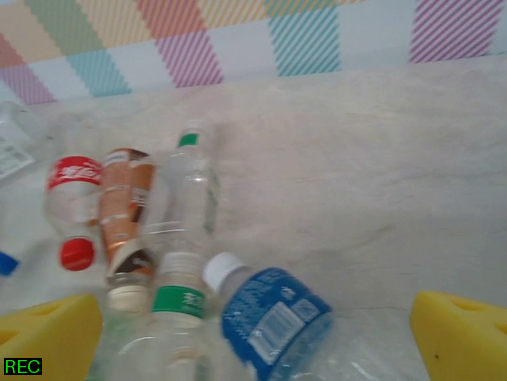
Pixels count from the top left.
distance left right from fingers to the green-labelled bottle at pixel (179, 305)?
2.0 inches left
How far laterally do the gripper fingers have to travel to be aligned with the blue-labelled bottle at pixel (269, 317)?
0.4 inches right
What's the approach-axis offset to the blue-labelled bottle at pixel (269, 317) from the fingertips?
2.4 inches
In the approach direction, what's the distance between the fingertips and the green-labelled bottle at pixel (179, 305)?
3.7 inches
